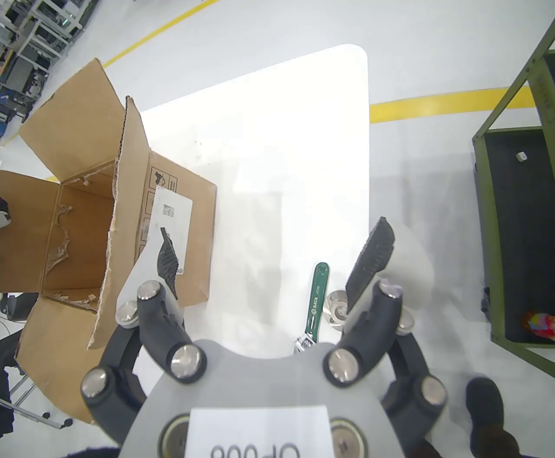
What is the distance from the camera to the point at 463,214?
2.421 feet

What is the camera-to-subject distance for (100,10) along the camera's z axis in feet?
9.97

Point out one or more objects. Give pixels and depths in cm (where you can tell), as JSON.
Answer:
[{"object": "small round metal flange", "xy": [336, 308], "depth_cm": 29.8}, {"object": "dark tray", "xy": [511, 217]}, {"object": "table", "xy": [282, 152], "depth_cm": 38.9}]

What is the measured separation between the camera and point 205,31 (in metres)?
1.63

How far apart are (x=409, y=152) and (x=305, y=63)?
2.262ft

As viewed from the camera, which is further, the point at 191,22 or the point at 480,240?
the point at 191,22

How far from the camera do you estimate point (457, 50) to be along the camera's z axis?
2.758ft

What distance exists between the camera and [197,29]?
5.517 ft

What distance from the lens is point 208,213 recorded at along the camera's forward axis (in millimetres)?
409

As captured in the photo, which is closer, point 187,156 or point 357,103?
point 357,103

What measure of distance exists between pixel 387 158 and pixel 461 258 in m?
0.48

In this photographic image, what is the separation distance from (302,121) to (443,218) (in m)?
0.74

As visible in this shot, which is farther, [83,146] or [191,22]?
[191,22]

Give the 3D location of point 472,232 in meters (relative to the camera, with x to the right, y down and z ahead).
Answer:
(0.747, 0.041, 0.717)

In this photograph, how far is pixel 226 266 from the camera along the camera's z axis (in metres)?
0.40

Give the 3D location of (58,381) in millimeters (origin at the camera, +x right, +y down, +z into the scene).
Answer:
(-285, 216, 248)

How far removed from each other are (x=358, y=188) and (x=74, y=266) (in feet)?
1.94

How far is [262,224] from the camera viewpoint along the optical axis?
380mm
